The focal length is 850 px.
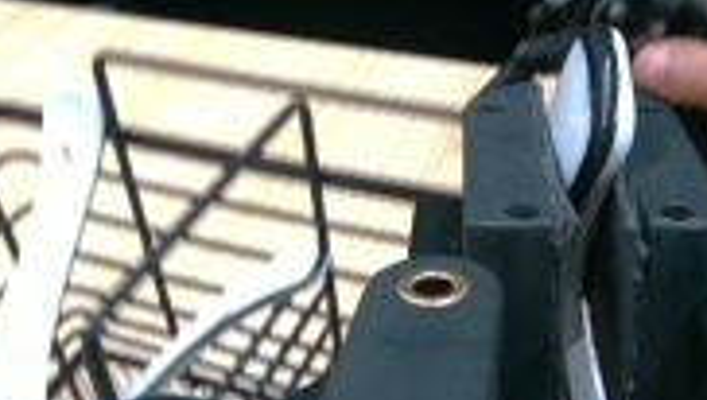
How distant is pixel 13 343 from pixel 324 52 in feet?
1.014

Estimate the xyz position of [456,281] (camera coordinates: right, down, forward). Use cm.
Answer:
(0.9, 0.7, 7.4)

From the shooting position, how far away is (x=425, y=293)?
76 millimetres

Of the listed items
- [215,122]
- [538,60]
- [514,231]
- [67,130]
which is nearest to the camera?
[514,231]

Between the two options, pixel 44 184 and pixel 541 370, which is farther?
pixel 44 184

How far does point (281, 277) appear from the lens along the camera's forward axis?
0.658ft

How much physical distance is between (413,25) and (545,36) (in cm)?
81.4

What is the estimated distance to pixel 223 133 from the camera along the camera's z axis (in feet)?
1.461

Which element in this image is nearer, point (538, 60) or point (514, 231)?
point (514, 231)

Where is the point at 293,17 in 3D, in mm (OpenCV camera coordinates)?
(-86, -274, 1277)

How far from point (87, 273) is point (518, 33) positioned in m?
0.830

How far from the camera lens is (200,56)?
511 millimetres

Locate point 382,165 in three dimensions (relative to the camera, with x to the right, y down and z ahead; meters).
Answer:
(0.016, -0.018, 0.422)

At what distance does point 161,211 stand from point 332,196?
7.7 centimetres

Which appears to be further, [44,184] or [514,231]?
[44,184]

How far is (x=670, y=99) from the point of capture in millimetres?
295

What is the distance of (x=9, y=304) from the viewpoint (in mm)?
225

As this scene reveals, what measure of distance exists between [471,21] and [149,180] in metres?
0.786

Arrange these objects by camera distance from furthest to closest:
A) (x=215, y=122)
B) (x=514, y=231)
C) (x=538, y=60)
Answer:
(x=215, y=122) > (x=538, y=60) > (x=514, y=231)

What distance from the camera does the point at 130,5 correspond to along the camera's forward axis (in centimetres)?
145.8

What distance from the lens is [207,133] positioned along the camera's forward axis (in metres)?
0.447

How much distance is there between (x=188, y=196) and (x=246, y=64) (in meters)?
0.119

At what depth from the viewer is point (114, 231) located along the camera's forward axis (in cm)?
39.6
